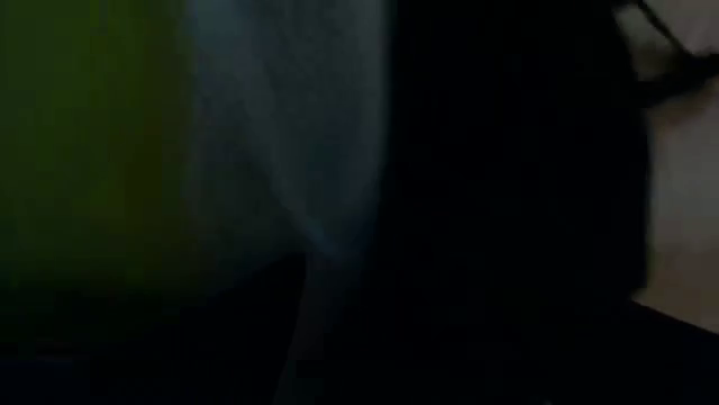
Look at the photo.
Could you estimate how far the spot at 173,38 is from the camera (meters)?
0.125 meters.

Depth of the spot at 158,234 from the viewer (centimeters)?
12.5 centimeters.

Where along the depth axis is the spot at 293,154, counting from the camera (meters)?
0.134 meters.

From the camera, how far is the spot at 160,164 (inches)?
4.9 inches.

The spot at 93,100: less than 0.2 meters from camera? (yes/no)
Yes.

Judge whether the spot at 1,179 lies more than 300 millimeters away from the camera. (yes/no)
No.

